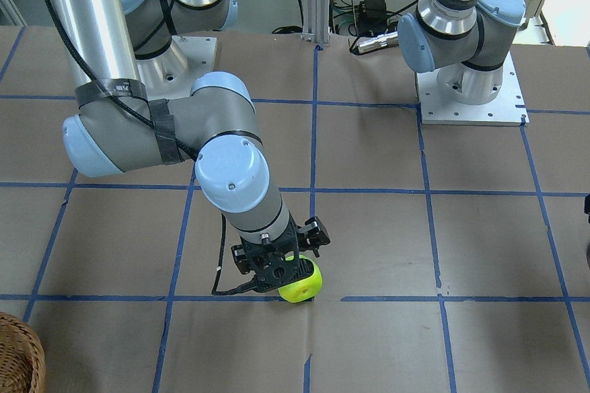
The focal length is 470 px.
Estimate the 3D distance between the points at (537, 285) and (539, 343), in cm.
11.3
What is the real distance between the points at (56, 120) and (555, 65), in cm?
119.7
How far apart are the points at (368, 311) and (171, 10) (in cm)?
70.0
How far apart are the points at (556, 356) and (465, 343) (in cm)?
16.1
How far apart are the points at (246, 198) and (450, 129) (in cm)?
68.1
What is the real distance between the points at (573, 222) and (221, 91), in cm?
74.2
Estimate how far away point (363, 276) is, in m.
0.878
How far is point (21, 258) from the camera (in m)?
0.865
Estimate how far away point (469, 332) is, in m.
0.835
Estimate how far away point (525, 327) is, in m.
0.844
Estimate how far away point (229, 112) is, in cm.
56.2
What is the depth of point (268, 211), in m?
0.571
